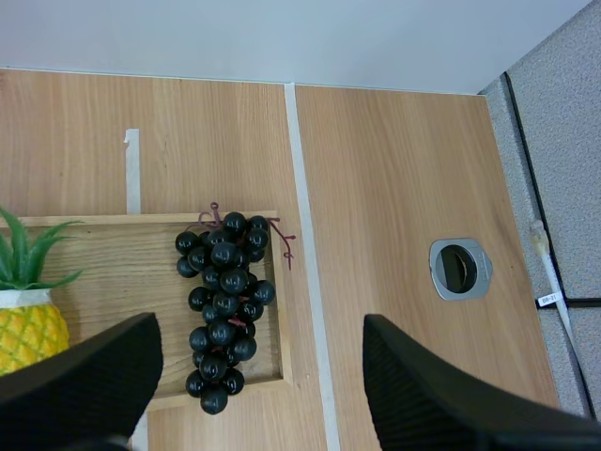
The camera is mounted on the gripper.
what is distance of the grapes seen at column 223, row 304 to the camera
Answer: The camera is 28.4 cm from the grapes seen at column 223, row 304.
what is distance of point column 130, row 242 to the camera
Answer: The camera is 32.3 cm from point column 130, row 242.
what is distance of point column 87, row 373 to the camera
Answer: The camera is 7.9 cm from point column 87, row 373.
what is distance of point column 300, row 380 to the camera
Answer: The camera is 34.3 cm from point column 300, row 380.
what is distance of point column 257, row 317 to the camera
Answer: The camera is 30.3 cm from point column 257, row 317.
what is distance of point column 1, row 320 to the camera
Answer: The camera is 24.0 cm from point column 1, row 320.
